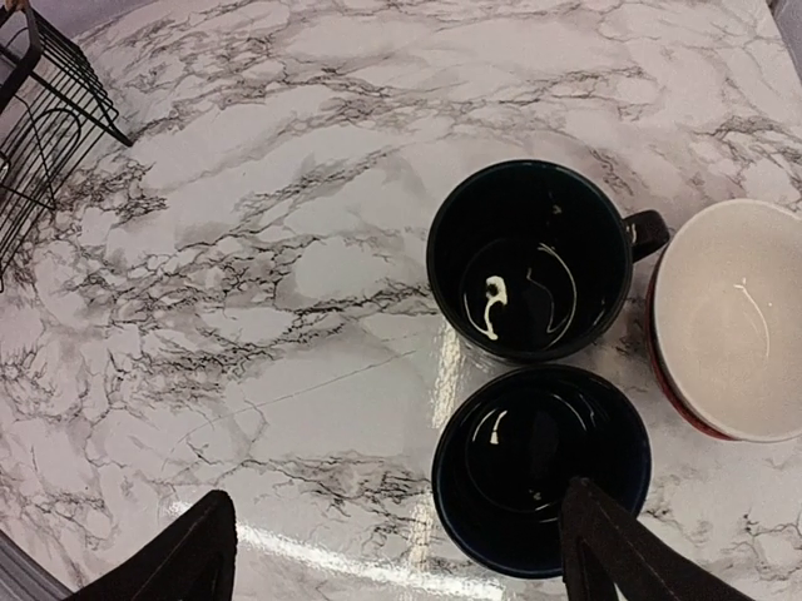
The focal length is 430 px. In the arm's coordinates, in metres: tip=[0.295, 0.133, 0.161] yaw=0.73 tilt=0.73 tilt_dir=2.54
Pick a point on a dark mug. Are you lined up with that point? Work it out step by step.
Dark mug: pixel (533, 251)
Going straight down, the gripper lands at: (429, 471)
Gap right in the image ≈ 0.057 m
Gap up in the image ≈ 0.115 m
Image right, in the arm's axes = (cos(yaw), sin(yaw)) = (cos(0.73), sin(0.73)) = (0.745, 0.667)
Image up, in the arm's axes = (-sin(yaw), cos(yaw)) = (-0.667, 0.745)
Move = gap right × image right + gap up × image up = 0.057 × (0.745, 0.667) + 0.115 × (-0.667, 0.745) = (-0.034, 0.124) m
Target = tip + move = (0.295, 0.133) + (-0.034, 0.124) = (0.261, 0.257) m
Length of the move = √((-0.034)² + 0.124²) = 0.129 m
Lined up (within 0.02 m)? 0.129 ≥ 0.02, so no
